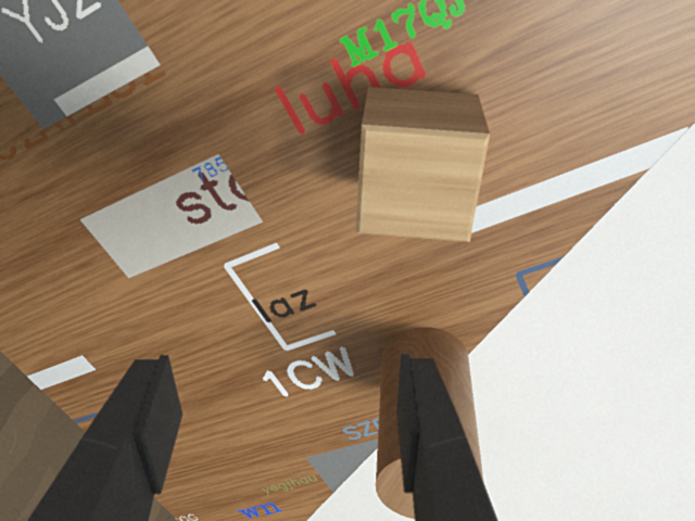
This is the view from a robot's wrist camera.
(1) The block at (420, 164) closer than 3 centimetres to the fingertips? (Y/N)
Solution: N
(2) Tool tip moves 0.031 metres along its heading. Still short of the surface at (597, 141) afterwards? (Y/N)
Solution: Y
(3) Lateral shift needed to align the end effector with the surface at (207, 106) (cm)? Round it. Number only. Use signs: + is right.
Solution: -3
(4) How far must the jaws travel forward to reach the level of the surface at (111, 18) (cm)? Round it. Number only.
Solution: 9
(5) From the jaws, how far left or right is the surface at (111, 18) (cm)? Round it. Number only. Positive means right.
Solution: -5
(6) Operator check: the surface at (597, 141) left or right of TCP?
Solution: right
